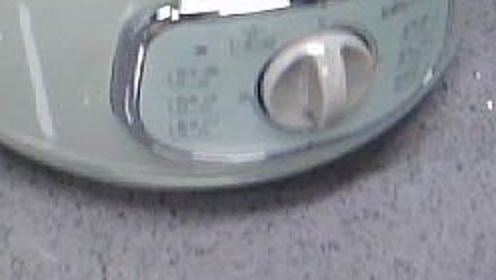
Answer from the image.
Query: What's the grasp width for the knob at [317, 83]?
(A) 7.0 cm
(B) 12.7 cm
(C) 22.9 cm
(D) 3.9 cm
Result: D
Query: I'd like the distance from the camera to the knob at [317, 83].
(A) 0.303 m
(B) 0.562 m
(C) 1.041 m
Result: A
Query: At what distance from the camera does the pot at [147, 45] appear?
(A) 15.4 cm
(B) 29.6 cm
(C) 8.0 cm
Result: B
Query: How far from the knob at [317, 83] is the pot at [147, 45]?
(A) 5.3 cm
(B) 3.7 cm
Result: A
